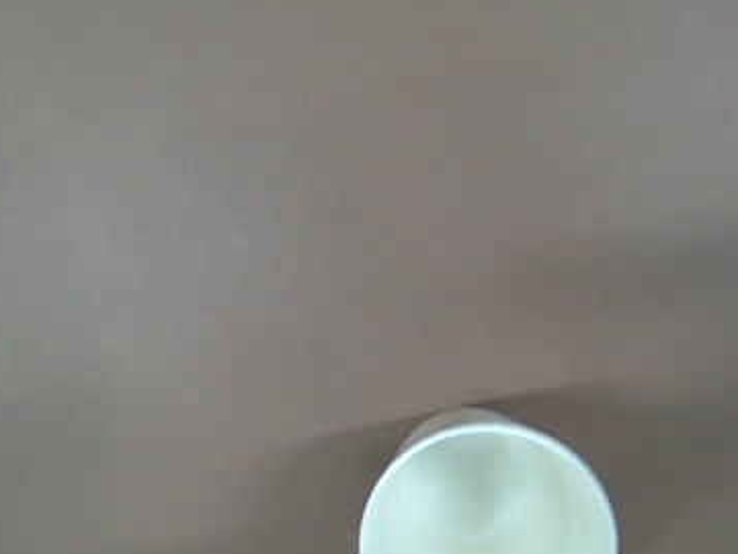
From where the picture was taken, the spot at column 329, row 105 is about 313 millimetres away.
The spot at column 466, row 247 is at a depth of 312 millimetres.
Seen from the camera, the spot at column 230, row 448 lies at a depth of 318 millimetres.
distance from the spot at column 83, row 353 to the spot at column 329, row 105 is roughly 138 millimetres
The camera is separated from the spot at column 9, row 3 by 318 millimetres.
